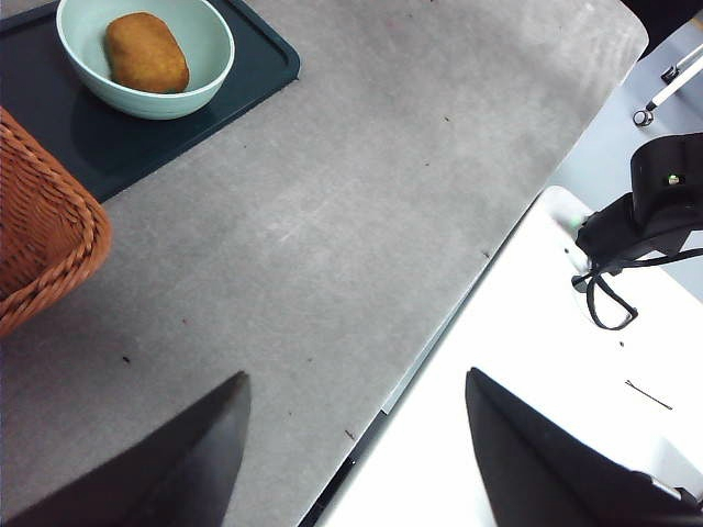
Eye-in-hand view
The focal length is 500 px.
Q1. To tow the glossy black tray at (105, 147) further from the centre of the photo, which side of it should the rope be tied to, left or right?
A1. left

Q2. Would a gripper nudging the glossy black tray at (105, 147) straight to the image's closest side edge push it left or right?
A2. left

